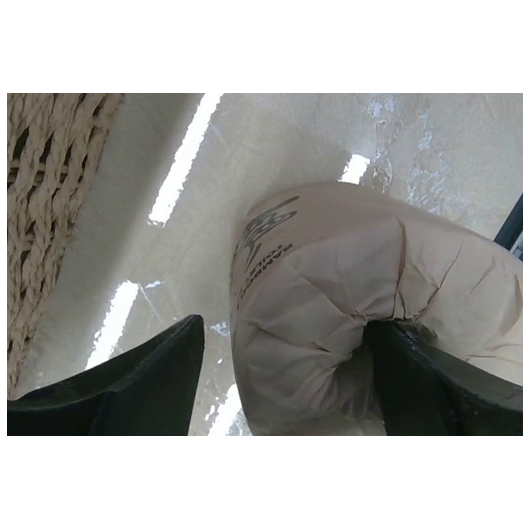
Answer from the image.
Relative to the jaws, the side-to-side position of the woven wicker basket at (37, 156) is 0.093 meters left.
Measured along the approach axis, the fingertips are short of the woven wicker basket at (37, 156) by 0.044 meters.
